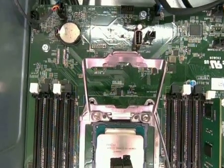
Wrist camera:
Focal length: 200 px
Operator: Let me know the depth of the spot at (27, 142).
Robot: 18.4 cm
Operator: In terms of distance to the camera, which is greater: the spot at (215, 120) or the spot at (110, 81)?
Robot: the spot at (110, 81)
Operator: If you stretched a string from the spot at (117, 130) straight to the spot at (165, 91), how long would it be?
Robot: 5.9 cm
Operator: Please tell me the depth of the spot at (165, 91) as seen from the camera.
Robot: 18.9 cm
Operator: Work out how far the spot at (23, 36) is from the camera's viewpoint.
Robot: 18.3 cm
Operator: Camera-to-spot at (117, 130) range?
Robot: 18.1 cm
Operator: What distance separates the spot at (168, 82) from the camera?
Robot: 19.1 cm
